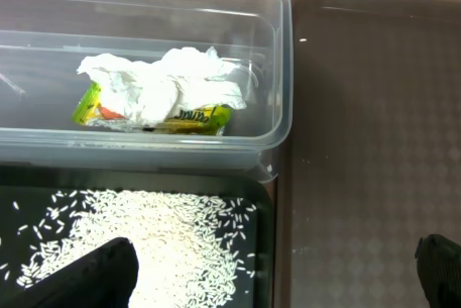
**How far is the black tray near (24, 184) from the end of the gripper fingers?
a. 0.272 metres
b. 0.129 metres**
a. 0.272 metres

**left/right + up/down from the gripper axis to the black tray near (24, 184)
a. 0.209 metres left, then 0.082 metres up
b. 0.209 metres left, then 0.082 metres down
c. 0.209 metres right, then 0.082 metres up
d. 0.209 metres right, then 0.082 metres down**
b. 0.209 metres left, then 0.082 metres down

